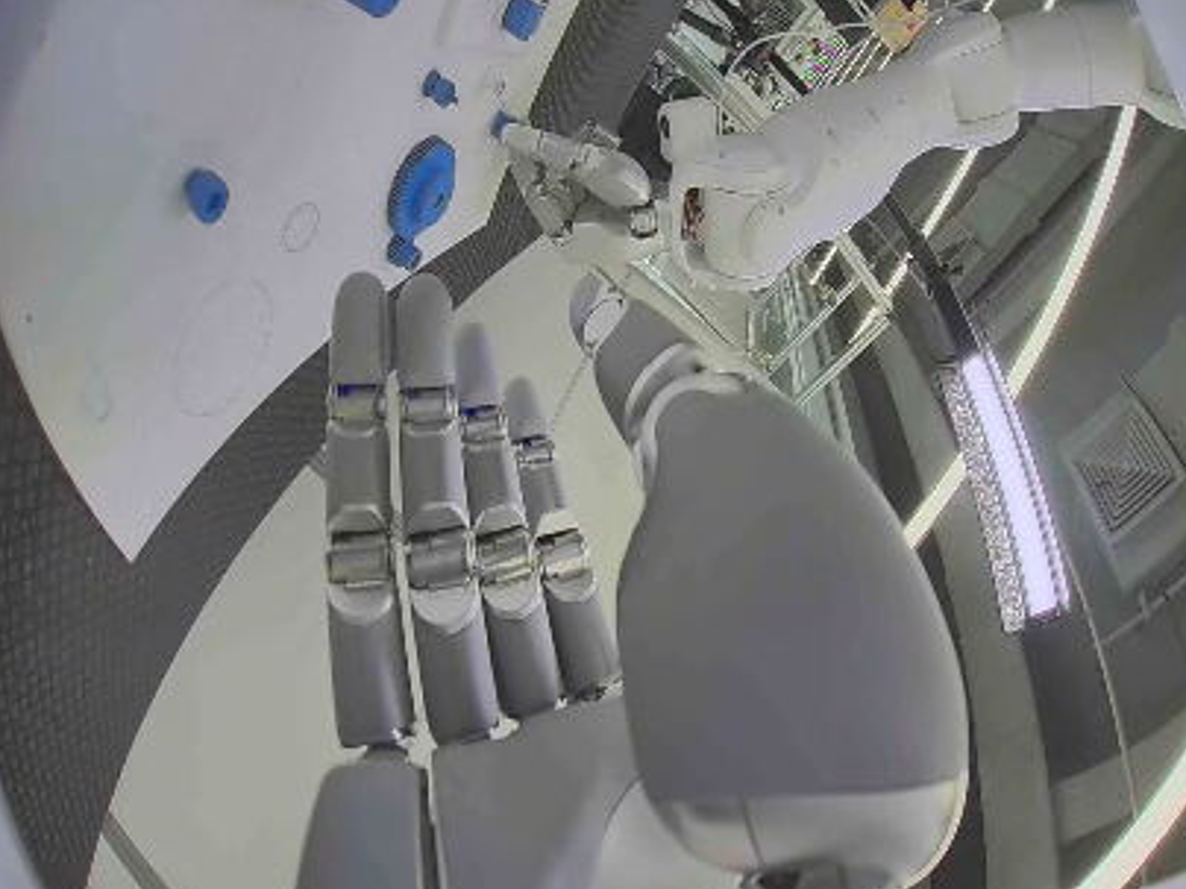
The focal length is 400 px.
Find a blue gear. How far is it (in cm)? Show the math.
Location: (421, 192)
Edge pixels: (400, 234), (446, 142)
Size in pixels = sqrt((446 - 400)**2 + (234 - 142)**2) = 103 px
Physical size ~ 6.0 cm
Distance from the camera = focal length * physical size / size in pixels = 400 * 6.0 / 103 = 23.3 cm
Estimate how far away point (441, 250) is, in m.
0.341
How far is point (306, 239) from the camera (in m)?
0.159
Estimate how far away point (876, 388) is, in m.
2.705
